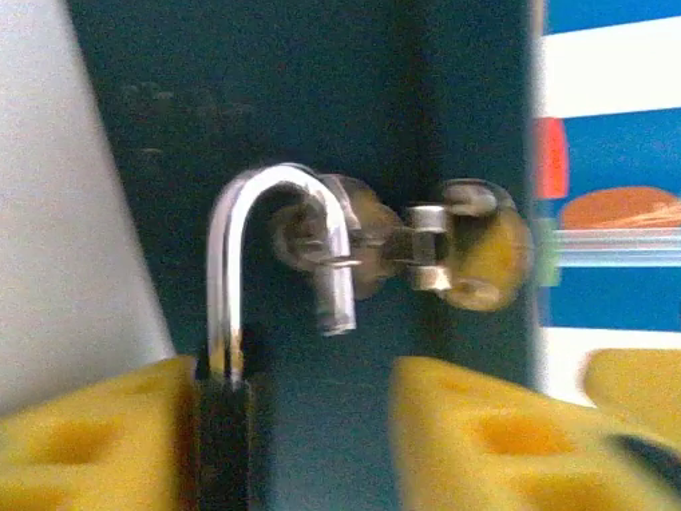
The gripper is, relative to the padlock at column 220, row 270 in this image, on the right.
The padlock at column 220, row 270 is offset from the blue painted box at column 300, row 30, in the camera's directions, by 0.012 m left, 0.040 m down and 0.019 m back.
